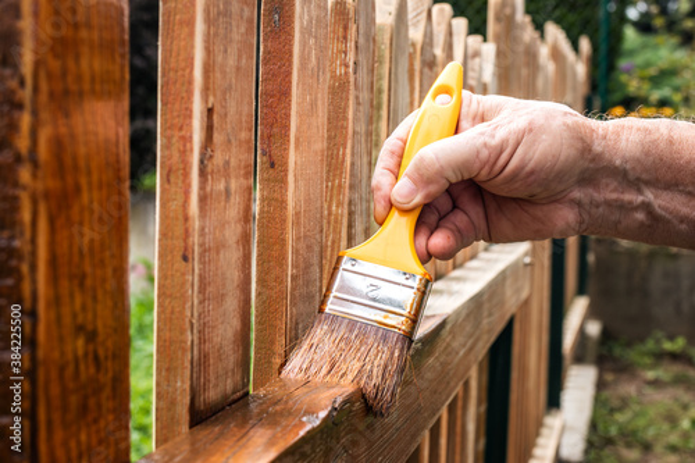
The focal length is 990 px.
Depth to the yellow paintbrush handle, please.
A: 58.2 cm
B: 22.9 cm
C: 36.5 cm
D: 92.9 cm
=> A
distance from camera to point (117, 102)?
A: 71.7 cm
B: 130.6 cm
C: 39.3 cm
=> C
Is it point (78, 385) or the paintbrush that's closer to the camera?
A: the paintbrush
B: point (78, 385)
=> B
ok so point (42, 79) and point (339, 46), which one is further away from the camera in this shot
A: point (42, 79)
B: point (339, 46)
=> B
